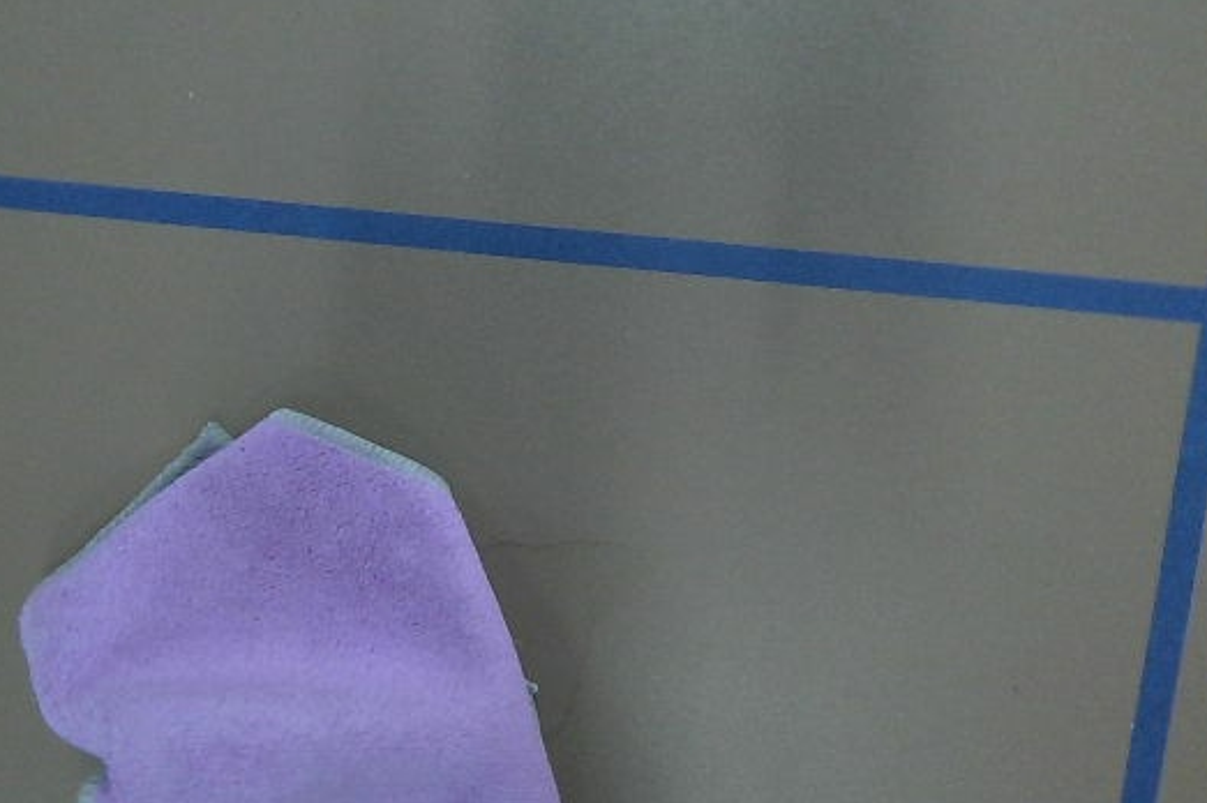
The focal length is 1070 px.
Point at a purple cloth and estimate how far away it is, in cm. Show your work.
Pixel: (280, 654)
Opposite edges: (84, 802), (507, 628)
Apparent span = √((507 - 84)² + (802 - 628)²) = 457 px
Real span ≈ 14.3 cm
Depth = focal length · real span / apparent span = 1070 · 14.3 / 457 = 33.5 cm
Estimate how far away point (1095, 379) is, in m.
0.312
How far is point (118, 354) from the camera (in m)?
0.346
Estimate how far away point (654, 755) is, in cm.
33.5
